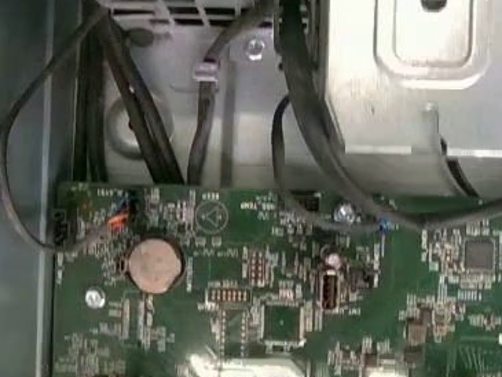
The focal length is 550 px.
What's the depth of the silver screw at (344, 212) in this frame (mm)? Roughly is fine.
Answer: about 206 mm
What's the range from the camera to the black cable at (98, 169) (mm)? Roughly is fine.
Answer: about 222 mm
